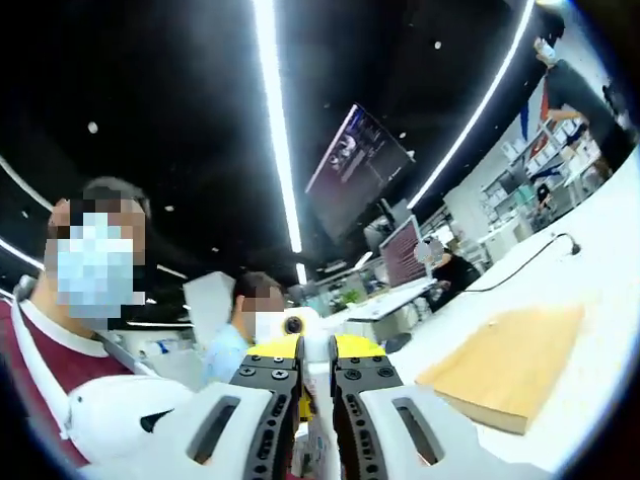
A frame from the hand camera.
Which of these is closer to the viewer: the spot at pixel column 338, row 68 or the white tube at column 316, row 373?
the white tube at column 316, row 373
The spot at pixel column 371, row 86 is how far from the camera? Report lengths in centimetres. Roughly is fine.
200 centimetres
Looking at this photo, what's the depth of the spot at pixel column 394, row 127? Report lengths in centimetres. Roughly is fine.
269 centimetres
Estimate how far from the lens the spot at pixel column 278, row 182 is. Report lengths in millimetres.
2892 millimetres
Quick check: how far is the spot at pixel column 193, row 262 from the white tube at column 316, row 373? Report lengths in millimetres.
4507 millimetres
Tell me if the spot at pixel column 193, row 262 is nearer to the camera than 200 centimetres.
nope
